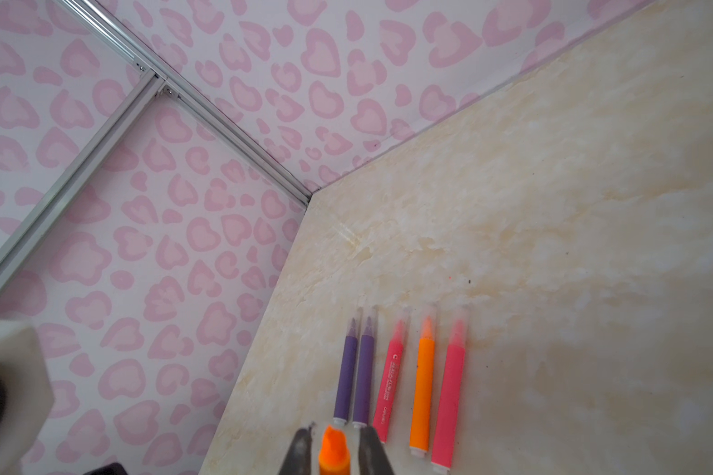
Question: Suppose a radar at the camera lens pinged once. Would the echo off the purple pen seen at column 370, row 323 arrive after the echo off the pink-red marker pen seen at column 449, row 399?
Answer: Yes.

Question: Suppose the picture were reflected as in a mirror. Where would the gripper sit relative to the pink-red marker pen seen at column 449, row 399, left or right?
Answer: Right.

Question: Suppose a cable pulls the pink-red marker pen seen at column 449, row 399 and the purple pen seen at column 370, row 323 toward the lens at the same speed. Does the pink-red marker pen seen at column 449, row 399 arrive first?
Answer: Yes.

